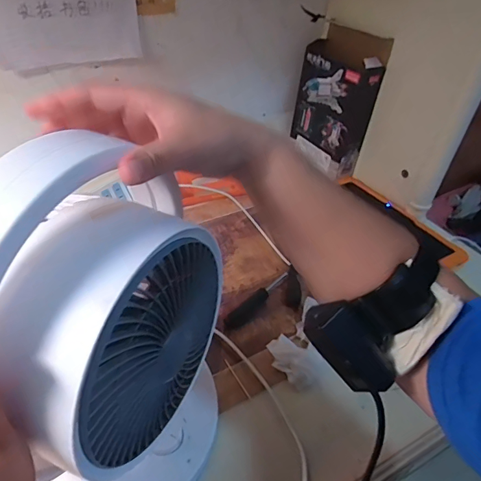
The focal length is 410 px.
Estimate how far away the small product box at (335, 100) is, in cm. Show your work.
Endpoints: (357, 29), (316, 164)
True size ≈ 26.9 cm
Size in the image = √((357 - 316)² + (164 - 29)²) = 141 px
Distance from the camera = focal length · true size / size in the image = 410 · 26.9 / 141 = 78.2 cm
